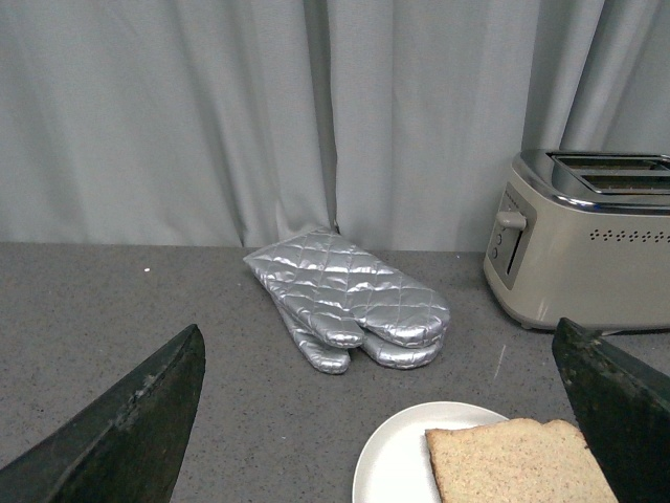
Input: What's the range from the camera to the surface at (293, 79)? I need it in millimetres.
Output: About 523 millimeters.
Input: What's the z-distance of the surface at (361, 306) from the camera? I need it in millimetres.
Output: About 503 millimeters.
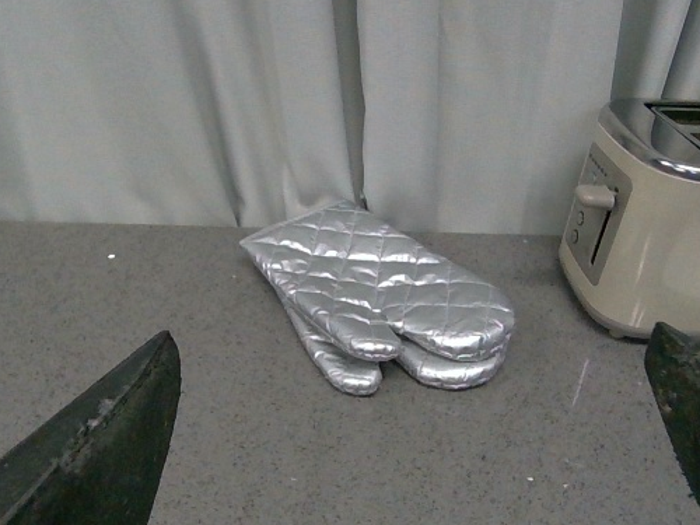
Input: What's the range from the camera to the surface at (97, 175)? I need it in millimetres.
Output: About 646 millimeters.
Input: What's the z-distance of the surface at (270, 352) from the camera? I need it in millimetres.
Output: About 506 millimeters.
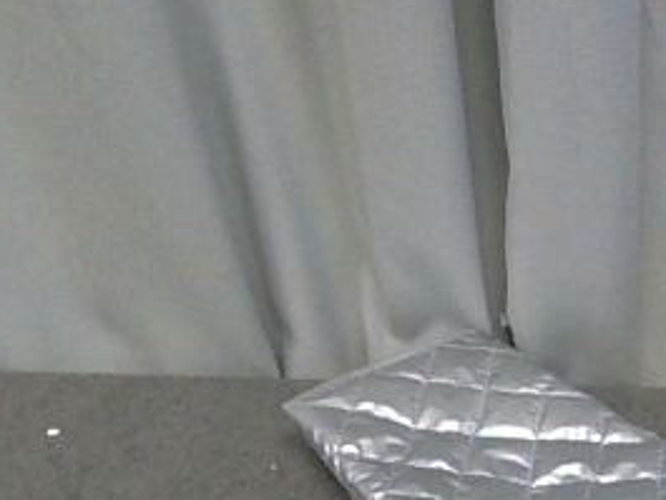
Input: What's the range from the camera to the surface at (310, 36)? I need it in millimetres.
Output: About 599 millimeters.
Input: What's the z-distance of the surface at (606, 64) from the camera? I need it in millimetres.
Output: About 549 millimeters.
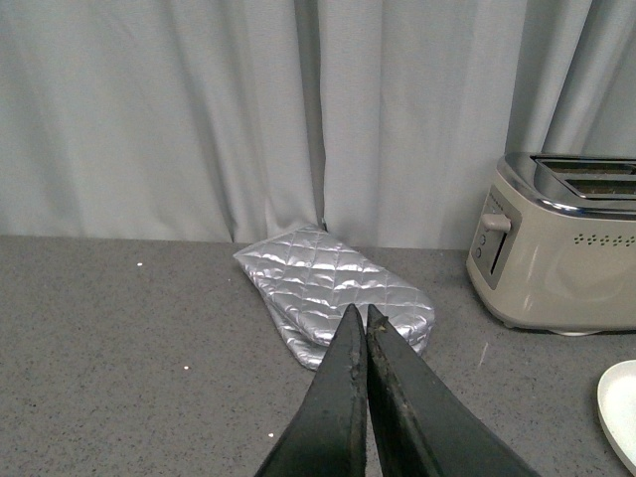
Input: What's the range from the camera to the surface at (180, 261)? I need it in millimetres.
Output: About 613 millimeters.
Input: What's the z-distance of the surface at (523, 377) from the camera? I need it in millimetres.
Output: About 446 millimeters.
